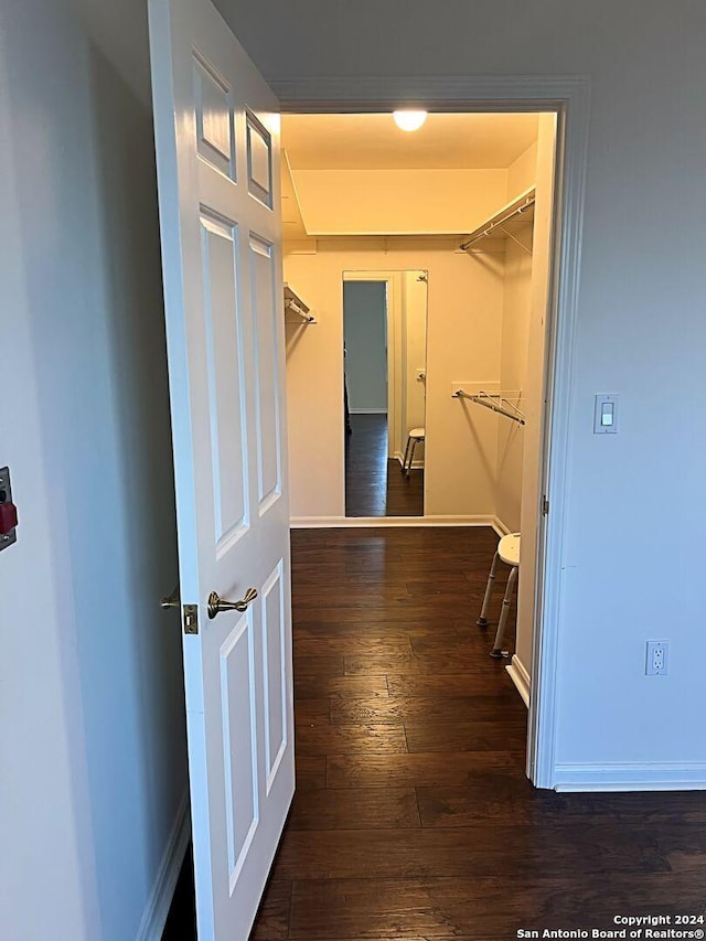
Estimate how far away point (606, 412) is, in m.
1.947
